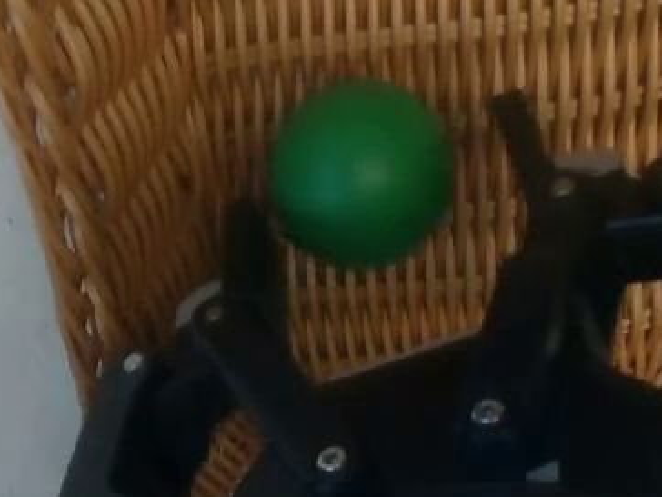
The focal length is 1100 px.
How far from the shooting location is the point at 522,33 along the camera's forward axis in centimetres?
27.7

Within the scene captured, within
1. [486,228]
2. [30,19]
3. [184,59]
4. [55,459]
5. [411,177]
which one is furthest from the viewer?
[55,459]

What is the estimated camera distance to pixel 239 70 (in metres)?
0.279

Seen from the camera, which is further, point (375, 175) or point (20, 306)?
point (20, 306)

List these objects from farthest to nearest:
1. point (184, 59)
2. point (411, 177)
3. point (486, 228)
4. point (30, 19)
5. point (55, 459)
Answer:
point (55, 459)
point (486, 228)
point (184, 59)
point (411, 177)
point (30, 19)

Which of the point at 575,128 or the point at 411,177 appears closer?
the point at 411,177

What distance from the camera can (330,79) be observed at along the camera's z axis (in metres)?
0.279

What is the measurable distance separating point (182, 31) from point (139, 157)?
3.5 centimetres

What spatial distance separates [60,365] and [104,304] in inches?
3.83

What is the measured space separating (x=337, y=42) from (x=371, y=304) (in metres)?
0.077

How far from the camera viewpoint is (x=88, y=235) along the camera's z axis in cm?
24.3

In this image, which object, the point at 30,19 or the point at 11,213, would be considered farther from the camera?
the point at 11,213

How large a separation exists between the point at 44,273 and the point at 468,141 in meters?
0.129

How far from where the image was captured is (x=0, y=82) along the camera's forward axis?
0.222m

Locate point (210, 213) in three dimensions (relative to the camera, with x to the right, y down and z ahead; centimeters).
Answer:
(-3.3, -0.9, 29.8)

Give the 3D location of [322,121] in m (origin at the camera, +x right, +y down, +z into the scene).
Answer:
(-0.002, -0.027, 0.243)

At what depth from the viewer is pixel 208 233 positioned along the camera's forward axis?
0.299 m

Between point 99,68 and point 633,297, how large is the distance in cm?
16.5

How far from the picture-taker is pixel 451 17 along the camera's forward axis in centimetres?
27.4

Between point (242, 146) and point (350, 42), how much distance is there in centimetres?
3.8

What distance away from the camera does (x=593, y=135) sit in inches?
11.50

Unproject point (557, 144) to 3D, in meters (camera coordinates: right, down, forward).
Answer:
(0.057, -0.026, 0.289)

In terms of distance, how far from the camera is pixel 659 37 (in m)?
0.280
